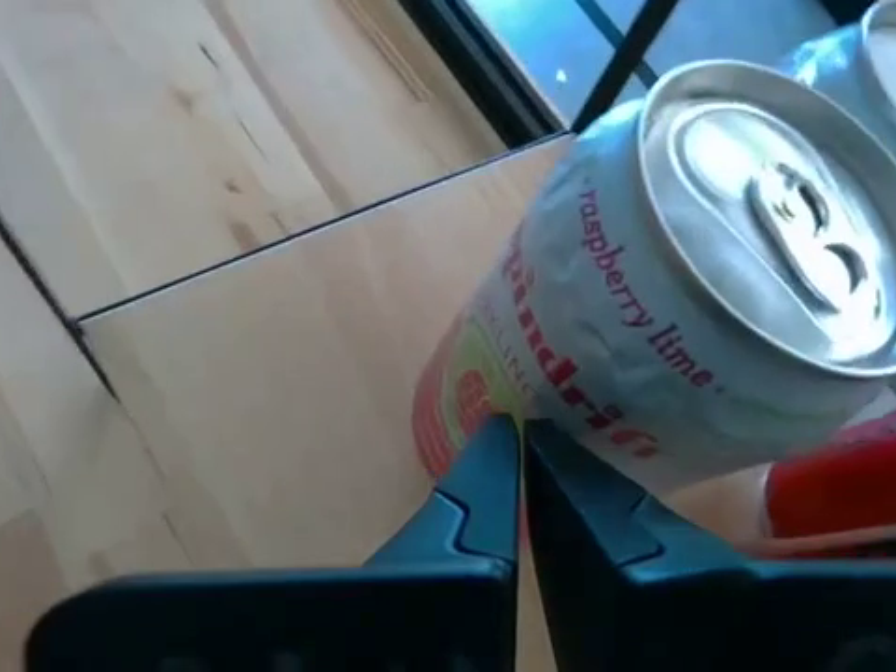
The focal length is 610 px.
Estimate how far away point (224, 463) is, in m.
0.170
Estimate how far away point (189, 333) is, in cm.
18.0
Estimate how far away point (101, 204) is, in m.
0.232
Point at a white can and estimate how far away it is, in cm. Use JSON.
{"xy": [712, 295], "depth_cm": 8.0}
